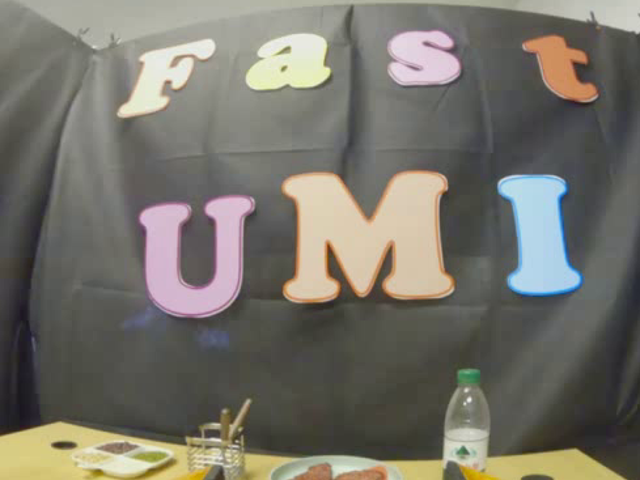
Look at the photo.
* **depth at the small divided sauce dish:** 64.2cm
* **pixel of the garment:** can't see any garment
